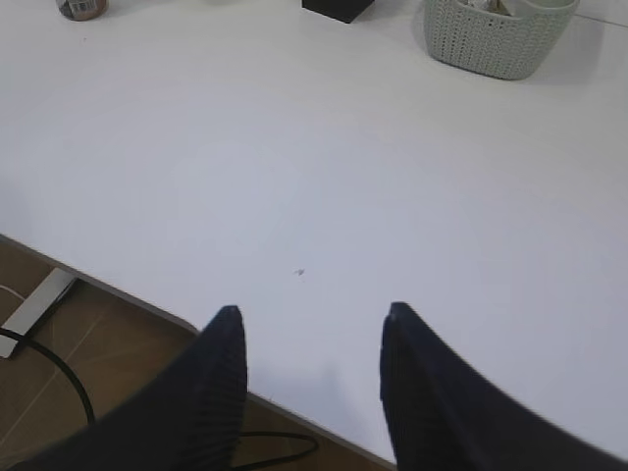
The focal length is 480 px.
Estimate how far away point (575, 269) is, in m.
0.381
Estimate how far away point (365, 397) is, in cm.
31.9
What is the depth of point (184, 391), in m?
0.080
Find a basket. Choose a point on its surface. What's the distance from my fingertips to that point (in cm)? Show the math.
Where the fingertips would meet: pixel (311, 317), depth ≈ 12.1 cm
Basket: pixel (494, 44), depth ≈ 49.8 cm
Ahead = object depth - fingertip depth = 49.8 - 12.1 = 37.7 cm
Right of the fingertips ≈ 18.4 cm
Down from the fingertips ≈ -20.3 cm
Total distance = sqrt(ahead^2 + right^2 + down^2) = sqrt(37.7^2 + 18.4^2 + (-20.3)^2) = 46.6 cm
